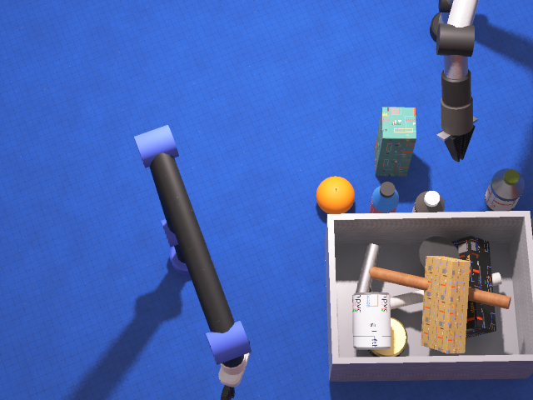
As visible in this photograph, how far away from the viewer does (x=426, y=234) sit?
2.330m

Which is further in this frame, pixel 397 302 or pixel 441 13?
pixel 441 13

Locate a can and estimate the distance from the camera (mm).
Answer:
[371,320], 2185 mm

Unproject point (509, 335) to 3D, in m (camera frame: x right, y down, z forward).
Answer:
(0.498, 0.277, 2.320)

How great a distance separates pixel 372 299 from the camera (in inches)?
86.23

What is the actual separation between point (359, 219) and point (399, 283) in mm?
152

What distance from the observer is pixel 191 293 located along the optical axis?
7.761 feet

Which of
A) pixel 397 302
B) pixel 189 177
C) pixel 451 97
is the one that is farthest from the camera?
pixel 189 177

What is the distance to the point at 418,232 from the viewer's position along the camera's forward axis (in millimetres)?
2315

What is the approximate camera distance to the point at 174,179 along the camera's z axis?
6.085 feet

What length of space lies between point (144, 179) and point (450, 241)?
67.0 centimetres

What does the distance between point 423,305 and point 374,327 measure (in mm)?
126

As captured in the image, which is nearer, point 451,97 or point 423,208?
point 451,97

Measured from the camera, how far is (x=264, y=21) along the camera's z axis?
2.588 metres

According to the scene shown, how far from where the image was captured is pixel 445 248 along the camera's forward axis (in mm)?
2285

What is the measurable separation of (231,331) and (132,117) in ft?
2.719

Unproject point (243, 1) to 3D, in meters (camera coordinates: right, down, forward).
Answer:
(-0.053, -0.458, 2.607)

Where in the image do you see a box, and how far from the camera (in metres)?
(445, 304), 2.171 metres

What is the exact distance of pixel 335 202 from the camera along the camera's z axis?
235.8 cm
